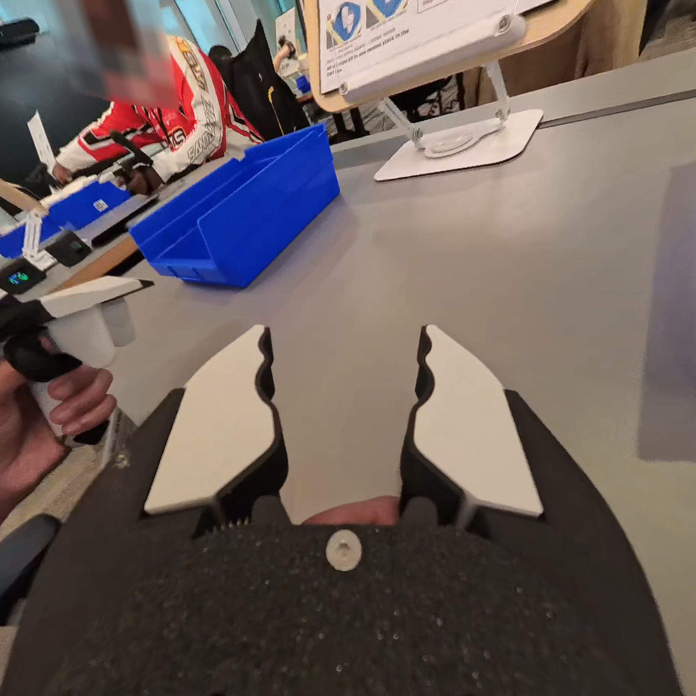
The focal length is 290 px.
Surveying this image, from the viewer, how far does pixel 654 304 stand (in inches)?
7.28

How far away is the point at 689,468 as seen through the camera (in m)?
0.131

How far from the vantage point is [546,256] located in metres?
0.245

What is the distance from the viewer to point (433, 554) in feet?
0.160

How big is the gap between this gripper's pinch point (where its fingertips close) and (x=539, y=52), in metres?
1.767

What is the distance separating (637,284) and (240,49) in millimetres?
6814

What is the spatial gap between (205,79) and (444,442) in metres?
1.428

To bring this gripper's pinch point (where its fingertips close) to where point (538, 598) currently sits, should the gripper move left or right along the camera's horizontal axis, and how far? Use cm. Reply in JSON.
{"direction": "right", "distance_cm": 2.9}

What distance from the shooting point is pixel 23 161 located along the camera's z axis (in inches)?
106.42

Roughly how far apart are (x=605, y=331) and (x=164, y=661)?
244 mm

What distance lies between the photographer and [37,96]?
2668mm

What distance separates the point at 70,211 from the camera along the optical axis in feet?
3.784

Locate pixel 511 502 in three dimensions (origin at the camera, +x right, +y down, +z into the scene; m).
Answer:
(0.034, 0.032, 0.060)

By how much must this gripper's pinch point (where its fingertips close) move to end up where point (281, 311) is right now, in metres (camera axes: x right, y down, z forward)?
(-0.076, -0.032, 0.193)

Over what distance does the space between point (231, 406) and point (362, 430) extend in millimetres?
132

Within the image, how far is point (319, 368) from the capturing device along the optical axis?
0.254 m

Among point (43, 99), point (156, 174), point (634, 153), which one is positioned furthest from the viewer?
point (43, 99)

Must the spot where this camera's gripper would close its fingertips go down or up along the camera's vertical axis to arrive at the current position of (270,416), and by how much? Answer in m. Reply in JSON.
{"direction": "down", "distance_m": 0.028}

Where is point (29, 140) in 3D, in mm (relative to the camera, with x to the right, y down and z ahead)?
(-2938, -1915, 2694)

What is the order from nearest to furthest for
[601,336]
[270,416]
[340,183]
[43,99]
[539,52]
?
1. [270,416]
2. [601,336]
3. [340,183]
4. [539,52]
5. [43,99]

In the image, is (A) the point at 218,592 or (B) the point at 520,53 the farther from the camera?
(B) the point at 520,53

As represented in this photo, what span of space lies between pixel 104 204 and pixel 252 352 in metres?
1.580

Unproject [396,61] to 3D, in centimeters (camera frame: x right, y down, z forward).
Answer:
(5.6, -33.2, 33.8)

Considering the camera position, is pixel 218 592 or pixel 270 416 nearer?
pixel 218 592

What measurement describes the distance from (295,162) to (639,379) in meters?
0.454

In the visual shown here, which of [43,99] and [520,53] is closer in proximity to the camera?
[520,53]

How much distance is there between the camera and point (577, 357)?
0.181 m
